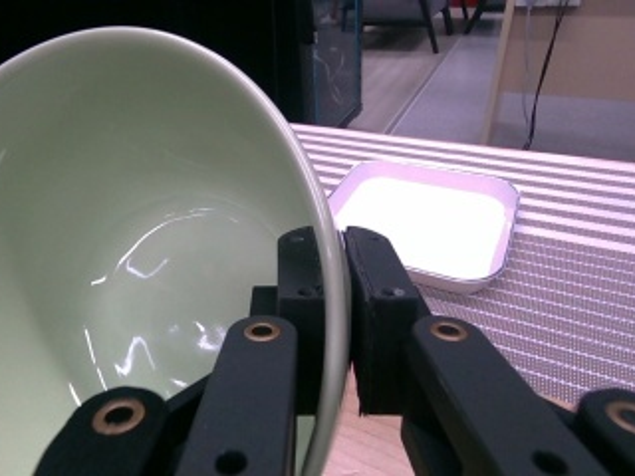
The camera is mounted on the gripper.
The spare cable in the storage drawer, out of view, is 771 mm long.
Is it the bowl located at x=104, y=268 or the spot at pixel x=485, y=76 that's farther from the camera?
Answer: the spot at pixel x=485, y=76
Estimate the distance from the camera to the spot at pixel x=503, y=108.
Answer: approximately 1.93m
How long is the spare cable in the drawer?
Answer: The spare cable is 771 mm long.
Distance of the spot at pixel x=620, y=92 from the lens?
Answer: approximately 1.36m
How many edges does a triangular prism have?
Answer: Nine edges
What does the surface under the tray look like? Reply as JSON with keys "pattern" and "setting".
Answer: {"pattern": "light stripes and a woven-looking texture", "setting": "indoors"}
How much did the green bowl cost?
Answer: The photo doesn't show a price, so I can't tell what the bowl cost.
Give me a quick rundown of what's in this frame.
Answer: A black two-fingered gripper is pinching the rim of a pale green bowl on the left. Behind it, a shallow white rectangular tray sits on a striped, woven-looking surface. Chair legs, a dark cabinet-like shape and a hanging cable are visible in the background.
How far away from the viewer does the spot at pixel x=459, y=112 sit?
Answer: approximately 2.24m
